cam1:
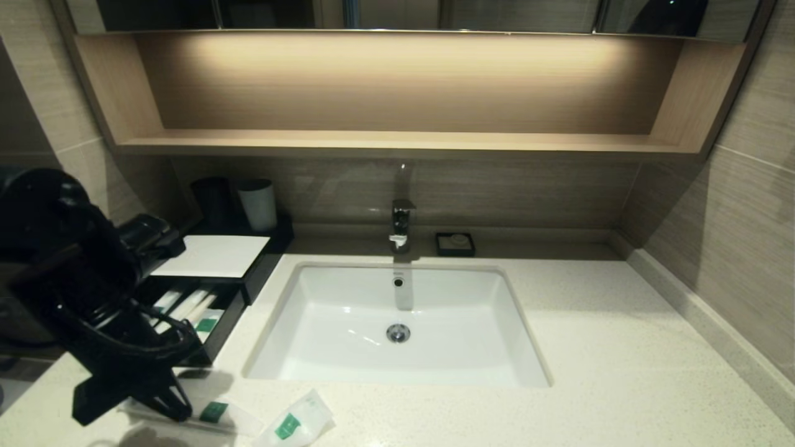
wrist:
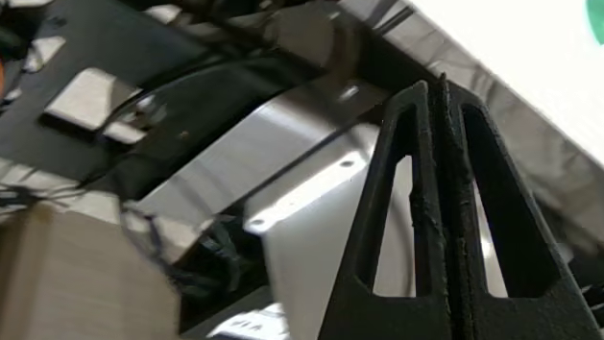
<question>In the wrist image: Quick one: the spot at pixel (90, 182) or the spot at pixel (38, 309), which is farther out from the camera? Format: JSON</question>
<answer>{"answer": "spot at pixel (38, 309)"}</answer>
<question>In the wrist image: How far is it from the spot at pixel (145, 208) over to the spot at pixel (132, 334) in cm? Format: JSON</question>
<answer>{"answer_cm": 164.4}</answer>
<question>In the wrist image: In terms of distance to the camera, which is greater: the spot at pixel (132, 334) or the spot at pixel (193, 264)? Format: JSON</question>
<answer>{"answer": "spot at pixel (132, 334)"}</answer>
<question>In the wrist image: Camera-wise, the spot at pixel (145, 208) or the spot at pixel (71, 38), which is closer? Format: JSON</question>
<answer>{"answer": "spot at pixel (71, 38)"}</answer>
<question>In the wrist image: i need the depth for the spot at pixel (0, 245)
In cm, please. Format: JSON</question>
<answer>{"answer_cm": 195.7}</answer>
